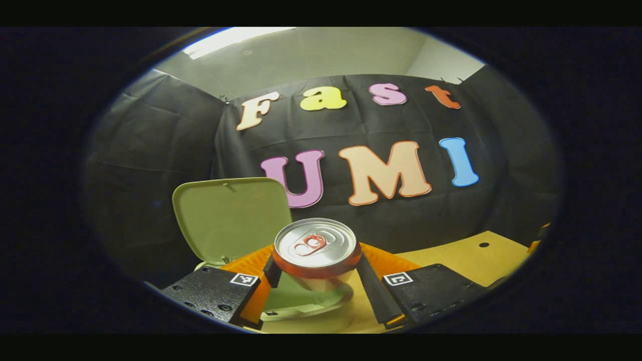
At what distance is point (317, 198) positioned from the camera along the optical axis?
0.68 meters

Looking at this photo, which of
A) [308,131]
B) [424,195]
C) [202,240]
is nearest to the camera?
[202,240]

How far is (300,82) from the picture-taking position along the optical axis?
0.86 meters

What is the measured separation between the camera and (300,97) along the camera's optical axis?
2.642 ft

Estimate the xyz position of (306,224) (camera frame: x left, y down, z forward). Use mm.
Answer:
(12, 41, 132)

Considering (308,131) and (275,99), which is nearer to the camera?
(308,131)

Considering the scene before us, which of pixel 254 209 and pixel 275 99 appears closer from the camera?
pixel 254 209

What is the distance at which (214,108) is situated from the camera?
815 mm

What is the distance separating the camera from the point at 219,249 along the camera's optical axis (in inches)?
8.67

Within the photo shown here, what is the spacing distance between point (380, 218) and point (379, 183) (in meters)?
0.17

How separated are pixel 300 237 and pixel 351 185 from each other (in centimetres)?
54.5

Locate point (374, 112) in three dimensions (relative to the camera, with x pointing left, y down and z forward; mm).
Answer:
(-263, -390, 680)

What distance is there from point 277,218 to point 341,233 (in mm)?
165

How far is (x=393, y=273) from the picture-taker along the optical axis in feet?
0.26

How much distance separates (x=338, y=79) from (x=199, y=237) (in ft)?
3.57

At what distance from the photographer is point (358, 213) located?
2.130 ft

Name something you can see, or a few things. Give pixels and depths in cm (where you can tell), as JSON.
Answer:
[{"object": "garbage bin", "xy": [301, 301]}, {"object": "pop can", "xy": [317, 253], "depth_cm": 10.5}]

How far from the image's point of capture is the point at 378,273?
0.08m
